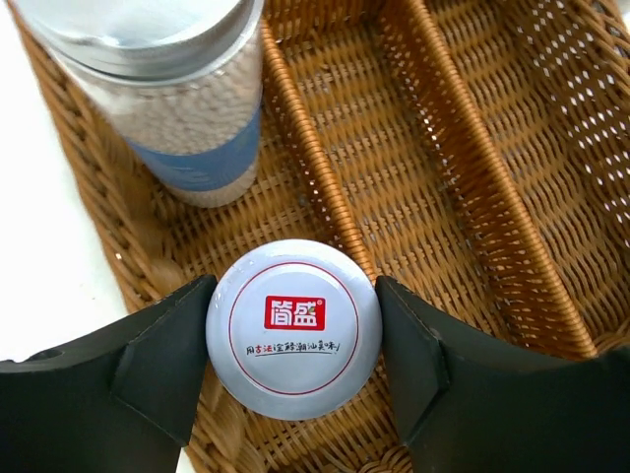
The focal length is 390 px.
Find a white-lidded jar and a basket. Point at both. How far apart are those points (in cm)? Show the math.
White-lidded jar: at (293, 329), depth ≈ 11.8 cm
Basket: at (445, 137), depth ≈ 22.3 cm
Offset in the image plane ≈ 12.2 cm
Depth offset = 22.3 - 11.8 = 10.5 cm
Distance = √(offset in the image plane² + depth offset²) = √(12.2² + 10.5²) = 16.1 cm
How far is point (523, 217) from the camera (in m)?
0.191
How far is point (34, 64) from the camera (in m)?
0.174
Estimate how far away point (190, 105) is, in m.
0.109
